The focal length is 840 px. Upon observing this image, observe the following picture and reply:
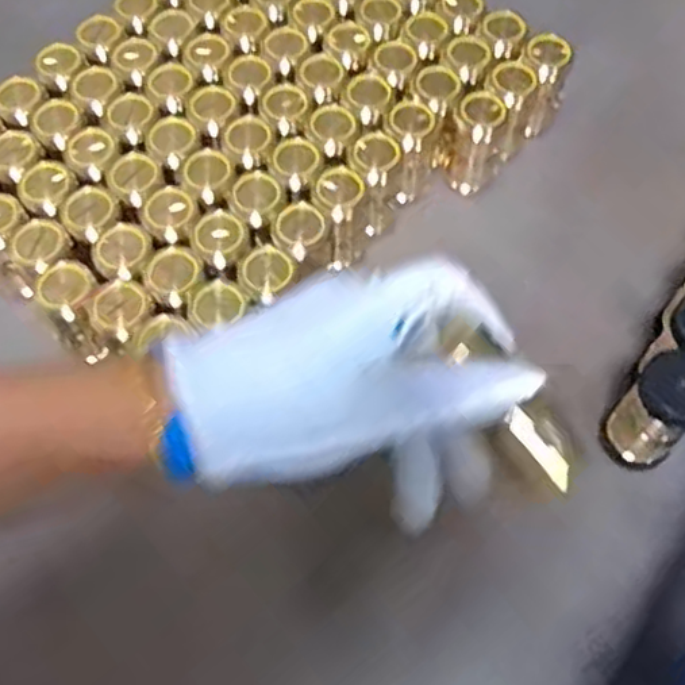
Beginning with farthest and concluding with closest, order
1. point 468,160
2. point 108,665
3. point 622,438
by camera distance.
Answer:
point 468,160, point 622,438, point 108,665

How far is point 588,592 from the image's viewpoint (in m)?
0.42

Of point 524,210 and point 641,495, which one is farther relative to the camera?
point 524,210

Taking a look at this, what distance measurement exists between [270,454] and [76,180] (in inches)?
9.63

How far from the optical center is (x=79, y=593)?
398mm

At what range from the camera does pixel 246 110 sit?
0.48 m

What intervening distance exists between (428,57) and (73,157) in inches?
8.65

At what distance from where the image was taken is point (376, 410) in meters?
0.28

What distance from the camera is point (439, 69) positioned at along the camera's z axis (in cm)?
48.6

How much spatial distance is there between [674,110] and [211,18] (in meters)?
0.32

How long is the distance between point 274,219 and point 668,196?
0.915 ft

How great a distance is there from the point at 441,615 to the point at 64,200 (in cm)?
28.8

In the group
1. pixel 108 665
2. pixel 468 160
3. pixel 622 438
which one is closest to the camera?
pixel 108 665

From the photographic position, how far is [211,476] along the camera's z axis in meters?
0.28

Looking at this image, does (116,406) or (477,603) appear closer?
(116,406)

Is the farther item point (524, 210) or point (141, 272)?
point (524, 210)

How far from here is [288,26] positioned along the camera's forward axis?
503 millimetres

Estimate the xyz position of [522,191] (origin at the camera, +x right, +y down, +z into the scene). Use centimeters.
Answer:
(11.7, -10.1, 54.4)

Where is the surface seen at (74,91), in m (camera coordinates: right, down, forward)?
(-0.160, -0.151, 0.483)

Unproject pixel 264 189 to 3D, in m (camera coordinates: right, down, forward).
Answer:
(-0.043, -0.084, 0.448)

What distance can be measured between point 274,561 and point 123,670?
0.272 ft

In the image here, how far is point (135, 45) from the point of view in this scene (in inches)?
19.11

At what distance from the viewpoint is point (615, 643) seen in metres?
0.41
